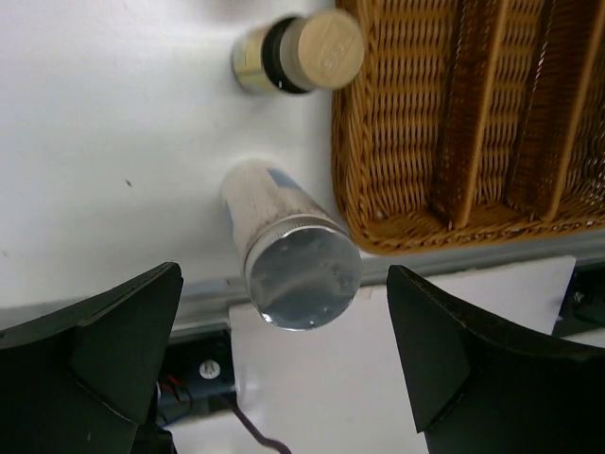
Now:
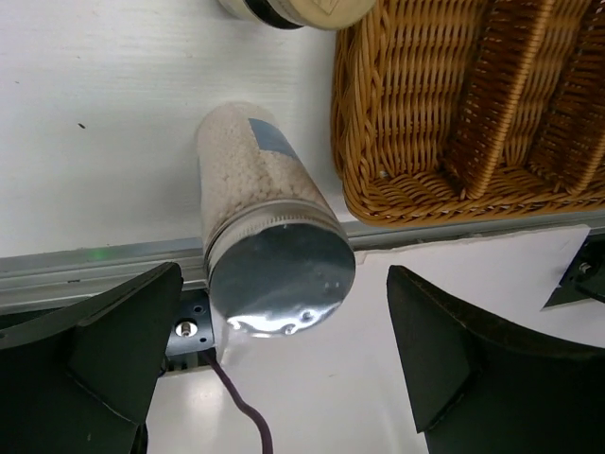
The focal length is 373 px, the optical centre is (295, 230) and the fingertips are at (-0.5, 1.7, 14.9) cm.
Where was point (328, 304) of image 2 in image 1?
[341, 299]
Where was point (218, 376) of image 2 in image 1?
[239, 420]
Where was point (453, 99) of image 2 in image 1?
[432, 149]
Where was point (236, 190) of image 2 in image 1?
[264, 213]
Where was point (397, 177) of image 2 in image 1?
[392, 216]
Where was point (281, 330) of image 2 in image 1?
[304, 325]
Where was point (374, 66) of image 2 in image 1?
[364, 122]
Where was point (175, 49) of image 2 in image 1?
[205, 119]
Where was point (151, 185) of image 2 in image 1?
[182, 234]
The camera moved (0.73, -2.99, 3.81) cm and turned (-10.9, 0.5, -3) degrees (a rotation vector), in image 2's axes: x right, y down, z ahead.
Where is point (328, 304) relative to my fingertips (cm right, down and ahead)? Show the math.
Same point in image 1: (341, 299)
Lens distortion: small
Corrected for the turn = (341, 299) rotated by (10.9, -0.5, 3) degrees = (335, 229)
Disparity in y = 229 - 304 = -75 px
Pixels from centre = 229 - 230 = -1 px
Depth = (focal length * move down - pixels from centre * move ahead) / disparity = (373 * (-2.99) - (-1) * 3.81) / (-75) = (-1115.27 - (-3.81)) / (-75) = -1111.46 / (-75) = 14.8 cm
Right of the camera = (x - centre x) * depth / focal length = (328 - 295) * 14.8 / 373 = 1.3 cm
Down from the camera = (y - centre y) * depth / focal length = (304 - 230) * 14.8 / 373 = 2.9 cm
From the fingertips = (right, down, depth) - fingertips = (1.3, 2.9, 14.8) - (-0.5, 1.7, 14.9) = (1.8, 1.2, -0.1) cm
Would the fingertips close on that exact spot? yes
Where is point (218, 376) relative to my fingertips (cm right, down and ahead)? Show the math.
Same point in image 1: (239, 420)
Lens distortion: small
Corrected for the turn = (239, 420) rotated by (10.9, -0.5, 3) degrees = (232, 335)
Disparity in y = 335 - 376 = -41 px
Pixels from centre = 335 - 230 = 105 px
Depth = (focal length * move down - pixels from centre * move ahead) / disparity = (373 * (-2.99) - 105 * 3.81) / (-41) = (-1115.27 - 400.05) / (-41) = -1515.32 / (-41) = 37.0 cm
Right of the camera ~ -7.7 cm
Down from the camera ~ 14.7 cm
From the fingertips = (right, down, depth) - fingertips = (-7.7, 14.7, 37.0) - (-0.5, 1.7, 14.9) = (-7.2, 13.0, 22.1) cm
Would the fingertips close on that exact spot? no
